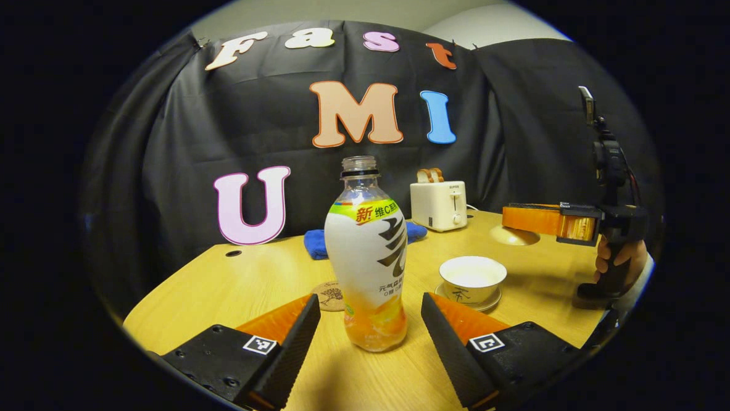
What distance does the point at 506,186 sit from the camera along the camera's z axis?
2.343ft

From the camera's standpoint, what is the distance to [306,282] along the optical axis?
0.32m

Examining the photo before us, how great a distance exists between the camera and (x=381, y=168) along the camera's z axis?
715mm

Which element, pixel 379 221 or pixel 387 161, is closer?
pixel 379 221

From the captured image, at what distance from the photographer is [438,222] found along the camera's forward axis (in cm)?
53.5

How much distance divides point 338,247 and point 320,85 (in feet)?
2.44

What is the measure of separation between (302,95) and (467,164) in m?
0.76

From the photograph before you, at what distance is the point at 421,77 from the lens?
70.4 cm

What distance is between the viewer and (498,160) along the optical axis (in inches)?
28.19

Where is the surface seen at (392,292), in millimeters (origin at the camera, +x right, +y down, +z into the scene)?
(21, 74, 134)

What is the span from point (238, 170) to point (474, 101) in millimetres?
1043

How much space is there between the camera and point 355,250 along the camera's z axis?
0.399 feet

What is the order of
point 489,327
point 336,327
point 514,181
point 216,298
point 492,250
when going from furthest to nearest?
point 514,181 → point 492,250 → point 216,298 → point 336,327 → point 489,327

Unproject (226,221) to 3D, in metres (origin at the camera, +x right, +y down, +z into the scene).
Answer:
(-0.494, 0.058, 0.573)

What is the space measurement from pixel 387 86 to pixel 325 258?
75.6 cm

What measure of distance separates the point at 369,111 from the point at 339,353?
2.556ft

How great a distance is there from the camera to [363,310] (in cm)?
13.5

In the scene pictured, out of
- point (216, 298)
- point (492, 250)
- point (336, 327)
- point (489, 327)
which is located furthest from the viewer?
point (492, 250)

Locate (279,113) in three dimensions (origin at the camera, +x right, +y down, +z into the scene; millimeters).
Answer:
(-305, -375, 589)

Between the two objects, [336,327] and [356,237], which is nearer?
[356,237]

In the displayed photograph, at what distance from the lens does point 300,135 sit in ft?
2.05

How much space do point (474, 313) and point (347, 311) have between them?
0.342ft

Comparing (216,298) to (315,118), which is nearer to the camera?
(216,298)
